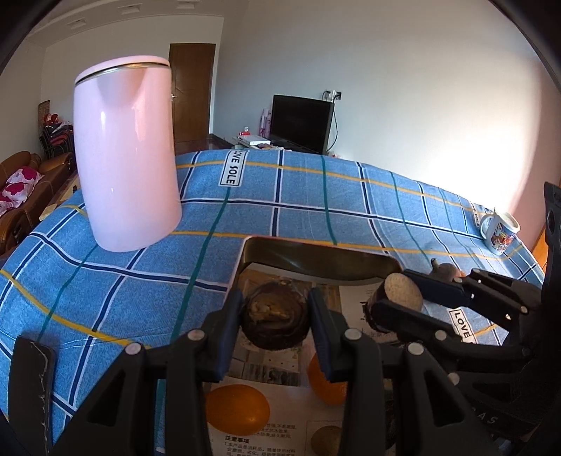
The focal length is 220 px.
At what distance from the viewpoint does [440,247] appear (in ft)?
0.96

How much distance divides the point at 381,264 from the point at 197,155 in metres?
0.34

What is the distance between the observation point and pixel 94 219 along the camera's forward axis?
0.606ft

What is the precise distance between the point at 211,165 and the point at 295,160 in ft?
0.48

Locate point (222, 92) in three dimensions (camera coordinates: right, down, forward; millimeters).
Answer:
(-910, -2601, 3059)

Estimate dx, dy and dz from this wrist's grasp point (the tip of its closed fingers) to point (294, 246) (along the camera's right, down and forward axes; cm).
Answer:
(1.8, -2.9, 6.0)

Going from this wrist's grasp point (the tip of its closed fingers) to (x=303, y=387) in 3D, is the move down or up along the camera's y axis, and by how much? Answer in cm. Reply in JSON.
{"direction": "down", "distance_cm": 6.9}

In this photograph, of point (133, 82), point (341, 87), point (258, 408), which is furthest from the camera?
point (341, 87)

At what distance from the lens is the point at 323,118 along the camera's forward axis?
4.484 feet

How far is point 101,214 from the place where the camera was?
0.18m

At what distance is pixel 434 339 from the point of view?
0.244 feet

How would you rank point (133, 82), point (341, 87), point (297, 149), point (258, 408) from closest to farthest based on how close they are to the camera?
point (258, 408)
point (133, 82)
point (341, 87)
point (297, 149)

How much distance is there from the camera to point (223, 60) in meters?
2.74

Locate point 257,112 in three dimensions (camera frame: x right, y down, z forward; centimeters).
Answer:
(-20.7, -160.2, 235.5)

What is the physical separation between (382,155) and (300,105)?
2.599ft

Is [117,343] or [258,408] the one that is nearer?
[258,408]

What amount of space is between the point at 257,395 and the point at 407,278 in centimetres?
11.9

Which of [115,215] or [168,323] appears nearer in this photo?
[168,323]

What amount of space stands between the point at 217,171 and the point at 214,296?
22.9 centimetres

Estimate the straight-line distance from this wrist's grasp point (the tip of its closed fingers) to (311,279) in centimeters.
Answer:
8.8

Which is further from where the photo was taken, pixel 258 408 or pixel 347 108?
pixel 347 108

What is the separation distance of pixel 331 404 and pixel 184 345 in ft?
0.38

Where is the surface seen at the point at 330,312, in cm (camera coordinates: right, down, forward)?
(2.6, 3.3, 9.2)

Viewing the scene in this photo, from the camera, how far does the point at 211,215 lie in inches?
11.25

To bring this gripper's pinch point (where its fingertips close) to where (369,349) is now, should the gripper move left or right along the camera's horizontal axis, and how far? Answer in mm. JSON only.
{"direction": "right", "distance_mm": 35}

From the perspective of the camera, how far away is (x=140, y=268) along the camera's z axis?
192mm

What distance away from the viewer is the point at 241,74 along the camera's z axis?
2433mm
